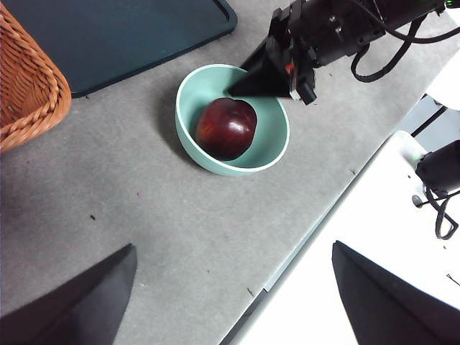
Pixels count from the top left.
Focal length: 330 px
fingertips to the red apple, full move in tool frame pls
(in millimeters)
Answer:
The fingertips will meet the red apple after a gripper-frame move of 9 mm to the left, 7 mm up and 203 mm forward.
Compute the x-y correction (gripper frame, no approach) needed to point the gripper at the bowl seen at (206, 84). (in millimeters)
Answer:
The end effector points straight at the bowl after shifting 32 mm to the left and 38 mm up.
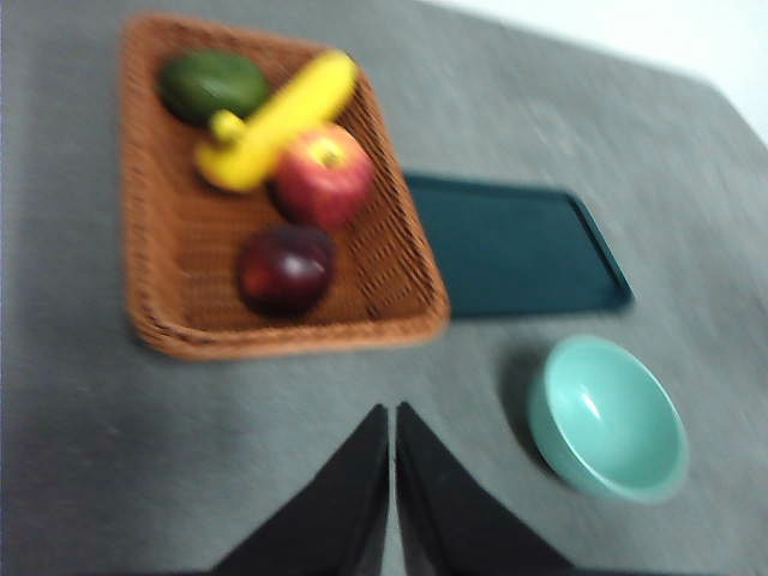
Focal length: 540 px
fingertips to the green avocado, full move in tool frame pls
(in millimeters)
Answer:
The fingertips will meet the green avocado after a gripper-frame move of 145 mm to the left, 72 mm up and 333 mm forward.
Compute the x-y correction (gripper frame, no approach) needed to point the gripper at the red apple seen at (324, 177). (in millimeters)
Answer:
The end effector points straight at the red apple seen at (324, 177) after shifting 49 mm to the left and 11 mm up.
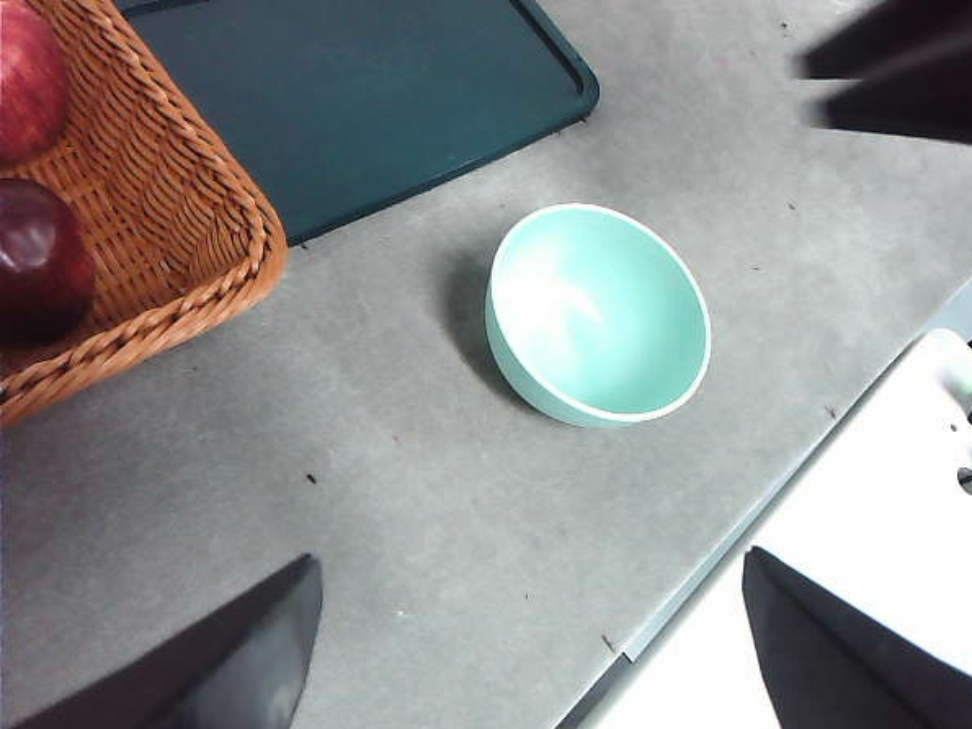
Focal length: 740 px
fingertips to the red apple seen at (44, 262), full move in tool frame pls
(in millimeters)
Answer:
The fingertips will meet the red apple seen at (44, 262) after a gripper-frame move of 179 mm to the left, 21 mm up and 166 mm forward.
